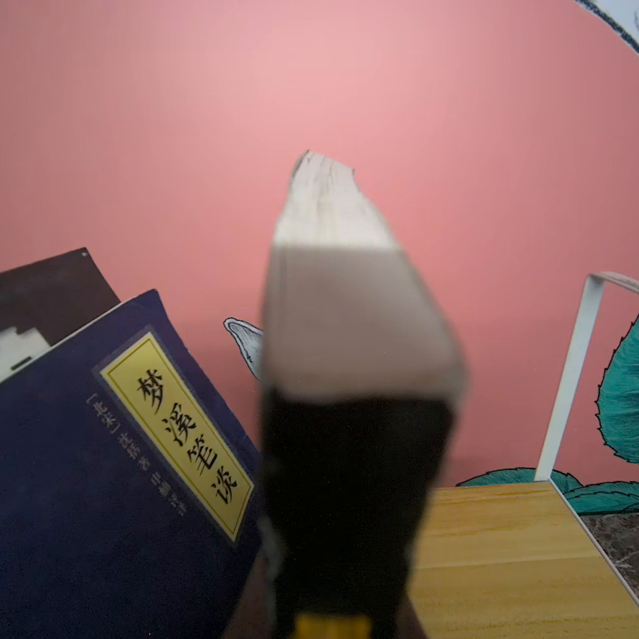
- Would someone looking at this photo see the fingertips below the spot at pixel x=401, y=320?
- Yes.
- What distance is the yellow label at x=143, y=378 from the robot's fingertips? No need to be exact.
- The fingertips are 9 centimeters from the yellow label at x=143, y=378.
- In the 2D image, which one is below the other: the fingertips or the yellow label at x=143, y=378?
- In the 2D image, the fingertips are below the yellow label at x=143, y=378.
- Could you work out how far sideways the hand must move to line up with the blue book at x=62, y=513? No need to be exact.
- Looks like 8 centimeters left.
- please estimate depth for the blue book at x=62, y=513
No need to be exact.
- 10 centimeters, roughly.
